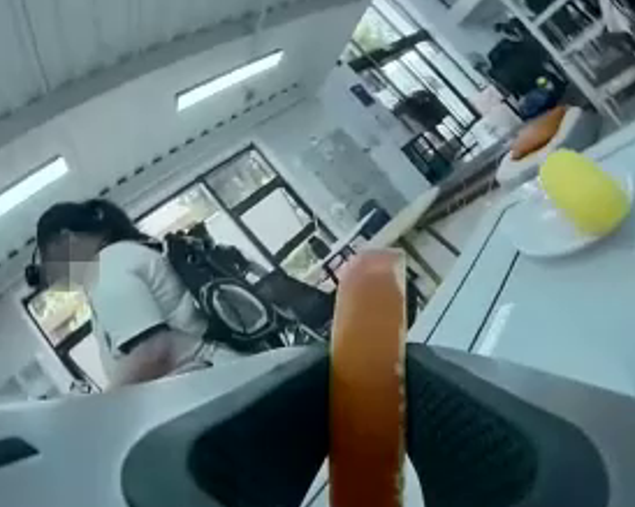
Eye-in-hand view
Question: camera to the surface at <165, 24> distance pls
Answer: Roughly 87.3 in

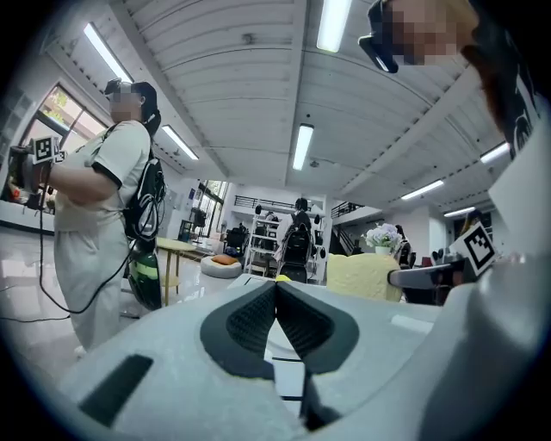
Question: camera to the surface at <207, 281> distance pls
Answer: Roughly 88.2 in

